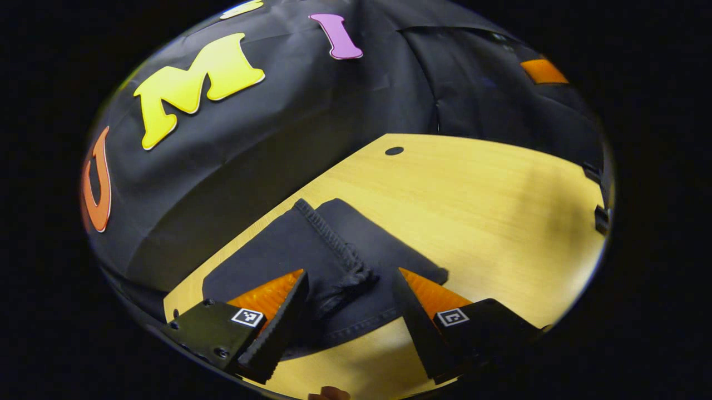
I need to know which is nearer the camera, the folded jeans seen at <311, 261> or pixel <391, 111>. Answer in JSON. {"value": "folded jeans seen at <311, 261>"}
What's the z-distance of pixel <415, 327> from the camera, in mm? Answer in JSON. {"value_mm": 73}
Camera distance of the light wooden table seen at <489, 200>, in mm? Answer in JSON. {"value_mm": 219}
Which of these two is further from the camera: pixel <261, 84>, pixel <377, 304>? Answer in JSON. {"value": "pixel <261, 84>"}
Would you say pixel <271, 211> or pixel <251, 129> is farther from the camera? Answer in JSON. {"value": "pixel <271, 211>"}
